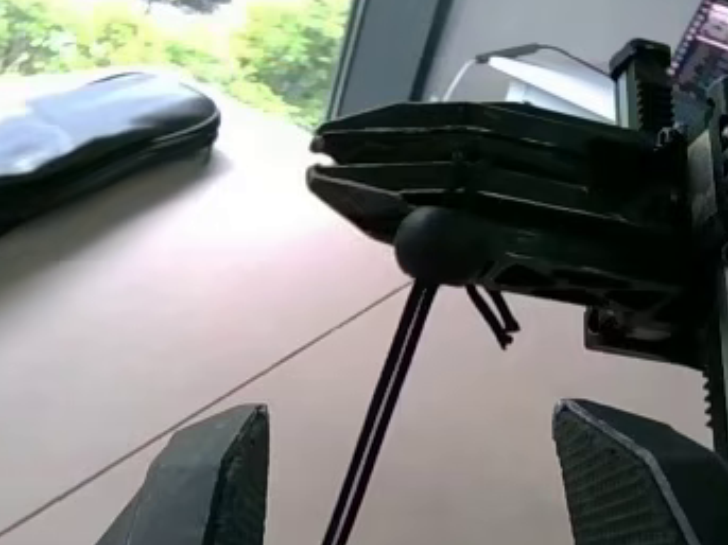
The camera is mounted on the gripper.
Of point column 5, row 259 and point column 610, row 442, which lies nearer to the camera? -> point column 610, row 442
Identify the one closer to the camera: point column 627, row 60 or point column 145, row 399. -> point column 627, row 60
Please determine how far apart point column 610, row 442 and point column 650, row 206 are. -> roughly 9.8 centimeters
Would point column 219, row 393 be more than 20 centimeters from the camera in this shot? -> yep
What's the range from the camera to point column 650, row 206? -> roughly 17.5 centimeters
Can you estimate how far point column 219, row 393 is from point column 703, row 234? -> roughly 26.5 centimeters
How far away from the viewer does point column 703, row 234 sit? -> roughly 16.8 centimeters
